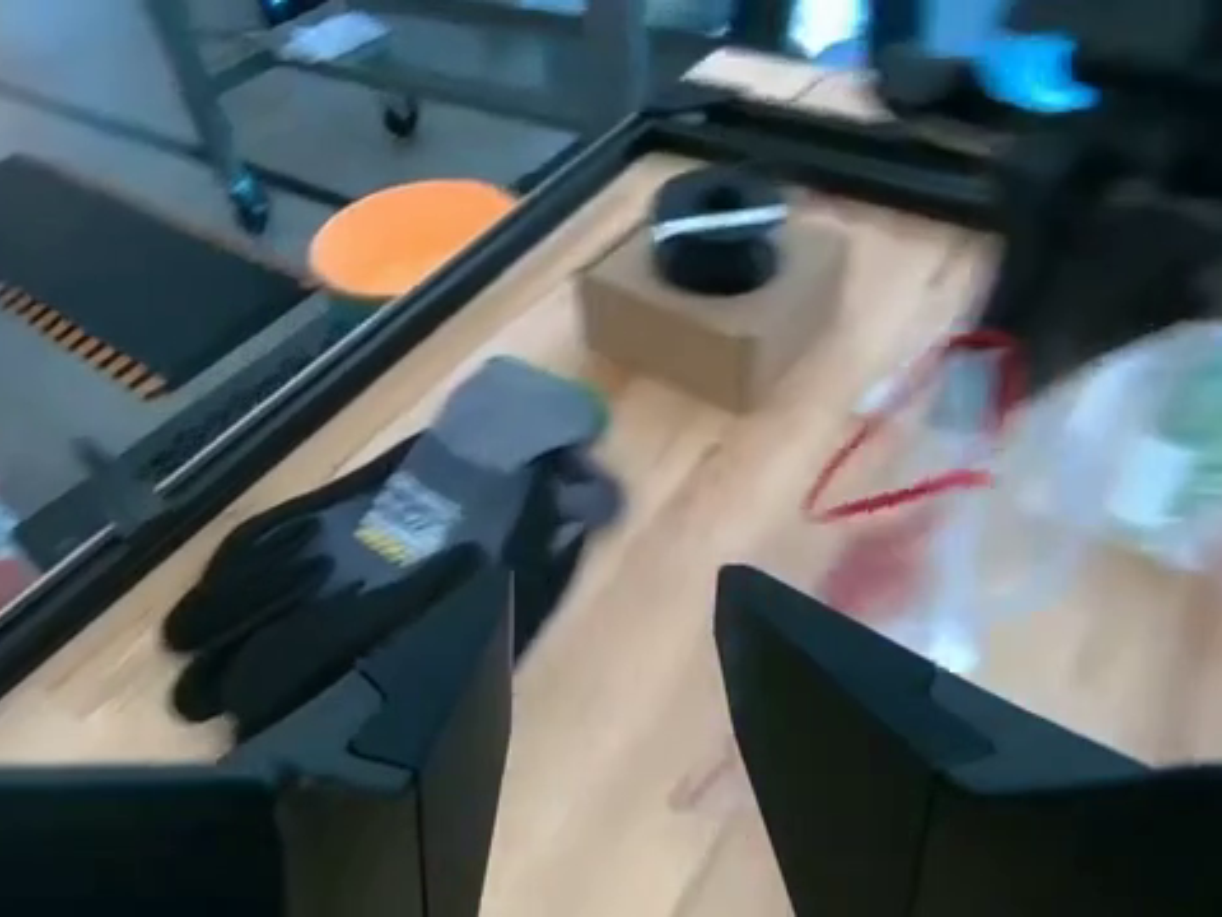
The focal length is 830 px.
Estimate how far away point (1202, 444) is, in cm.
35.0
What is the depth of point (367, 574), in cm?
35.7
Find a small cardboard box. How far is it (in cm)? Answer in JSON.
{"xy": [721, 345], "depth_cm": 40.2}
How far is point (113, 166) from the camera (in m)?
2.541
